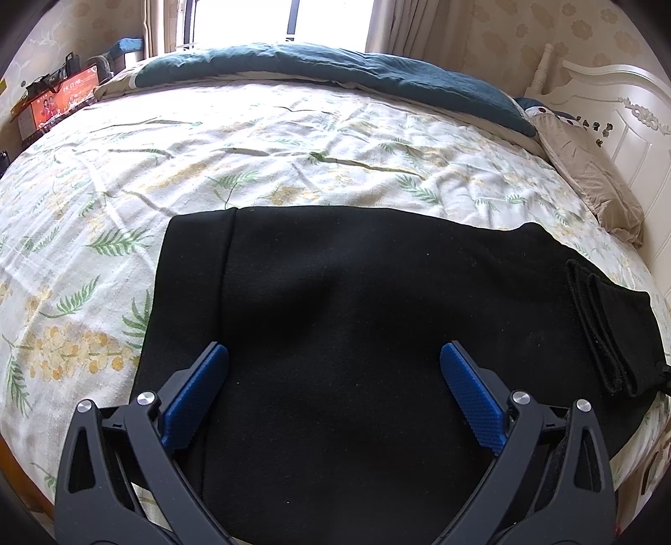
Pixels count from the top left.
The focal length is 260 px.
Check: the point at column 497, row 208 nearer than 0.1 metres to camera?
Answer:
no
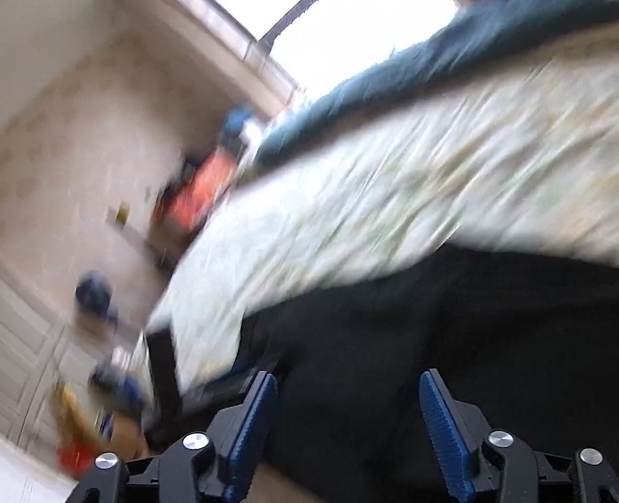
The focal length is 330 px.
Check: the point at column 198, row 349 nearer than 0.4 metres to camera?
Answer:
no
